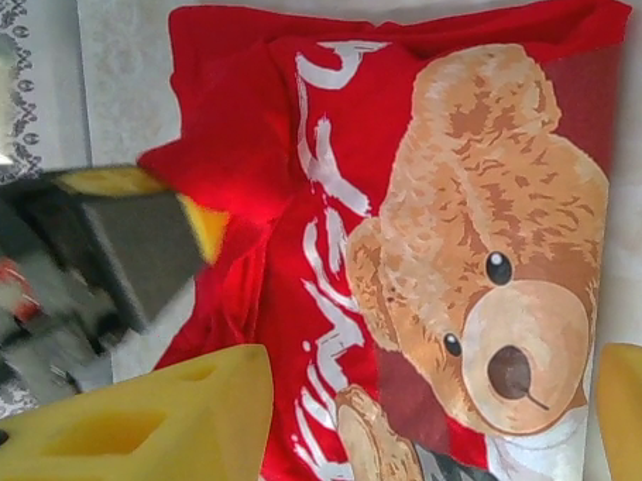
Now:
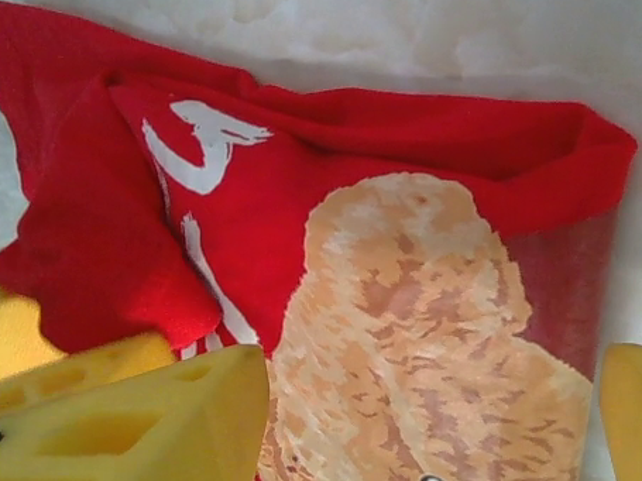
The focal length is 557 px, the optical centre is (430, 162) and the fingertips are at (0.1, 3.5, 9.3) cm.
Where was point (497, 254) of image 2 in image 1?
[538, 77]
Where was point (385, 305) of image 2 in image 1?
[465, 127]
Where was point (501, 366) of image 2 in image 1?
[542, 156]
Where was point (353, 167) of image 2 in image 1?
[446, 50]
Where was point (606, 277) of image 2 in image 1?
[614, 101]
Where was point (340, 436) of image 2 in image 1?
[428, 255]
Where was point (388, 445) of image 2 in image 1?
[464, 239]
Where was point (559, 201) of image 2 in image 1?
[579, 41]
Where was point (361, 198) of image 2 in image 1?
[451, 61]
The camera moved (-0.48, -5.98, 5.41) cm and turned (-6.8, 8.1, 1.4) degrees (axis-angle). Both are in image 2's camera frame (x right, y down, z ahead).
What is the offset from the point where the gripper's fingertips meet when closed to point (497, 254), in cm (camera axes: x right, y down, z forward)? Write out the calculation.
In image 1: (538, 77)
Lens distortion: small
With the camera's turn undone = (538, 77) rotated by (6.8, -8.1, -1.4) degrees = (457, 8)
Disparity in y = 8 - 254 = -246 px
Pixels from centre = 8 - 162 = -154 px
Depth = (focal length * move down - pixels from centre * move ahead) / disparity = (557 * (-5.98) - (-154) * 5.41) / (-246) = (-3330.86 - (-833.14)) / (-246) = -2497.72 / (-246) = 10.2 cm
Right of the camera = (x - centre x) * depth / focal length = (497 - 430) * 10.2 / 557 = 1.2 cm
Down from the camera = (y - centre y) * depth / focal length = (254 - 162) * 10.2 / 557 = 1.7 cm
From the fingertips = (right, down, depth) - fingertips = (1.2, 1.7, 10.2) - (0.1, 3.5, 9.3) = (1.1, -1.8, 0.9) cm
Would closing now pinch that exact spot? no
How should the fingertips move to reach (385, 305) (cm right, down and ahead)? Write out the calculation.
In image 1: (465, 127)
Lens distortion: small
With the camera's turn undone = (465, 127) rotated by (6.8, -8.1, -1.4) degrees = (384, 60)
Disparity in y = 60 - 305 = -245 px
Pixels from centre = 60 - 162 = -102 px
Depth = (focal length * move down - pixels from centre * move ahead) / disparity = (557 * (-5.98) - (-102) * 5.41) / (-245) = (-3330.86 - (-551.82)) / (-245) = -2779.04 / (-245) = 11.3 cm
Right of the camera = (x - centre x) * depth / focal length = (385 - 430) * 11.3 / 557 = -0.9 cm
Down from the camera = (y - centre y) * depth / focal length = (305 - 162) * 11.3 / 557 = 2.9 cm
From the fingertips = (right, down, depth) - fingertips = (-0.9, 2.9, 11.3) - (0.1, 3.5, 9.3) = (-1.0, -0.6, 2.0) cm
Would closing now pinch that exact spot? no
